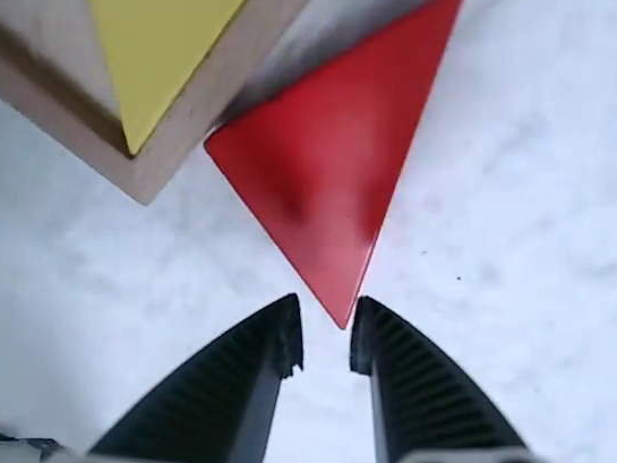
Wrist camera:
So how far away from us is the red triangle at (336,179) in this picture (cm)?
Approximately 13.2 centimetres.
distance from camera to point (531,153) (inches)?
Around 5.2 inches.
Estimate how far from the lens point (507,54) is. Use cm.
I'd say 12.2 centimetres.
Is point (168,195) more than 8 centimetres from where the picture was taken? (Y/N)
Y
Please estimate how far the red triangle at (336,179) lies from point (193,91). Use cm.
My estimate is 4.2 centimetres.
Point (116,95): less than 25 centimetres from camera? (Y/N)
Y
